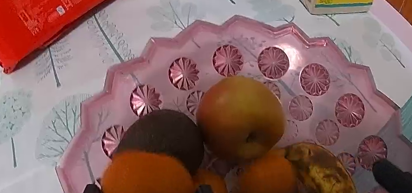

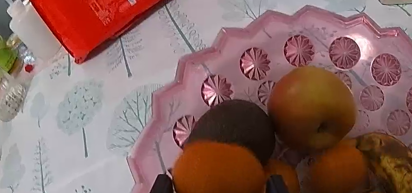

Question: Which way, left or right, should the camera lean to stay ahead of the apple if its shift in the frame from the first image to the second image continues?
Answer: Right.

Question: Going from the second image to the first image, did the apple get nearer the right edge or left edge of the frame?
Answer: Left edge.

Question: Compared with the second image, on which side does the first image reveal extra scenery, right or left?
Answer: Right.

